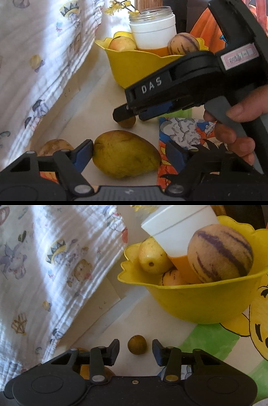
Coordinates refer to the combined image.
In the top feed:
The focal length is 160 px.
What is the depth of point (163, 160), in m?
0.183
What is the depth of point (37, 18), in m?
0.128
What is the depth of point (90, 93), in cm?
31.1
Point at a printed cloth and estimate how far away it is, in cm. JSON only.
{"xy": [21, 41], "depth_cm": 11.5}
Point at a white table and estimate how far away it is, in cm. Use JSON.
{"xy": [89, 109], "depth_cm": 27.3}
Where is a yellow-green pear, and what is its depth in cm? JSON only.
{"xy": [126, 153], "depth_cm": 14.1}
